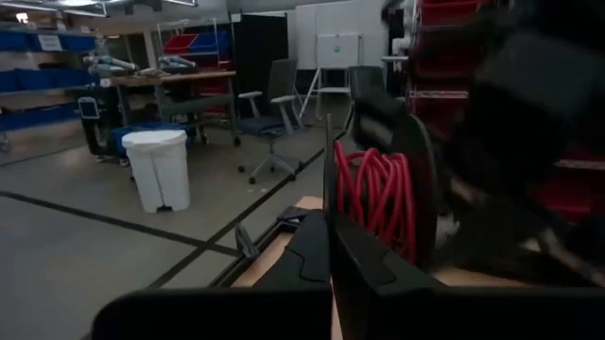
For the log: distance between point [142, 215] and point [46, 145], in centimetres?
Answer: 313.1 cm
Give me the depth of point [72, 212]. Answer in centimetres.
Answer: 244.5 cm
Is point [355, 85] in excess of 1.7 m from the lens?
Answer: Yes
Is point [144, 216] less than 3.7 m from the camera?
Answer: Yes
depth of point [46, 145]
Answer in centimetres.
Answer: 428.0 cm
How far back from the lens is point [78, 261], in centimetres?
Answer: 185.4 cm
